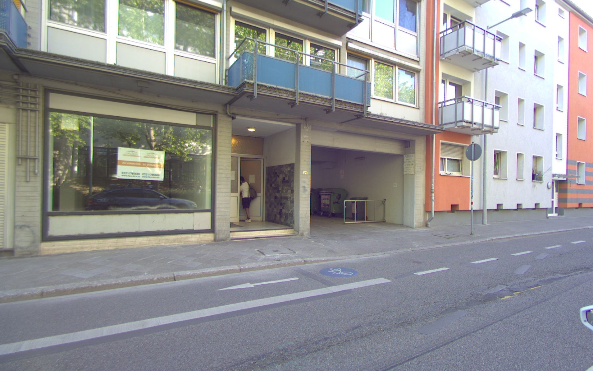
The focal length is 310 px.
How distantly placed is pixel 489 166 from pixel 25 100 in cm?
1692

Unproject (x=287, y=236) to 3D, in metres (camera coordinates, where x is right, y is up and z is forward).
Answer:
(-0.27, -1.45, 9.01)

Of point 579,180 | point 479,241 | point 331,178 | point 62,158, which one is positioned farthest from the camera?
point 579,180

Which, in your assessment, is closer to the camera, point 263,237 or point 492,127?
point 263,237

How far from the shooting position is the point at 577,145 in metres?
19.6

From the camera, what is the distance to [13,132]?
6.16 meters

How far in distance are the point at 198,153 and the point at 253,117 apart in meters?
2.00

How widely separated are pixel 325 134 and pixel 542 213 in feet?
50.4

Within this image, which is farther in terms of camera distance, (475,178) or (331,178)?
(331,178)

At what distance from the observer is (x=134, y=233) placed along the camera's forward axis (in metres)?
7.29

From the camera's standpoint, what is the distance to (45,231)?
6465 mm

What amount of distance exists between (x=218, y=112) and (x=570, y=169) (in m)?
22.2

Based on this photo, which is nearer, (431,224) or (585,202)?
(431,224)

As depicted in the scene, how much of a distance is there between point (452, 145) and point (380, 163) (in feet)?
10.7

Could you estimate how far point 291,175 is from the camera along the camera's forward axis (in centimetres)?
960

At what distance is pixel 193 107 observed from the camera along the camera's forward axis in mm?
8001

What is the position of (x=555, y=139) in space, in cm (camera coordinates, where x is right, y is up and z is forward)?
(1577, 267, 1852)

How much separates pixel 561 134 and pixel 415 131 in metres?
13.5

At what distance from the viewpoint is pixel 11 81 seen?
6173mm

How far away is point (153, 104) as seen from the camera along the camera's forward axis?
7451 millimetres

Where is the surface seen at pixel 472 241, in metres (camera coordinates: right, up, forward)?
(5.47, -1.68, 9.45)

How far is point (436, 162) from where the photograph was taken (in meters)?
12.5

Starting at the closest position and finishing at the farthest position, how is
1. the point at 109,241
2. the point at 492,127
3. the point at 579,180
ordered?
the point at 109,241 → the point at 492,127 → the point at 579,180
